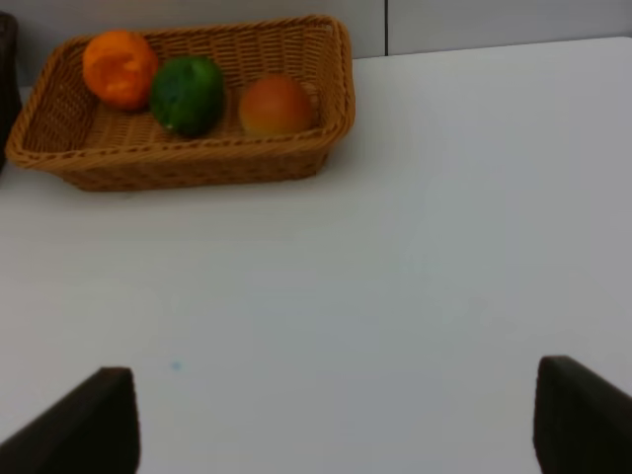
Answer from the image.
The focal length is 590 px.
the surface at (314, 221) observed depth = 20 in
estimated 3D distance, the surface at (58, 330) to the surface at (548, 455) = 17 in
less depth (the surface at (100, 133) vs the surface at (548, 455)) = The surface at (548, 455)
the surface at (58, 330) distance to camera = 18 in
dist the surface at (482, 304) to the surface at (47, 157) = 14 in
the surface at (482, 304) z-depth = 17 in
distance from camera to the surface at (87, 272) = 19 in
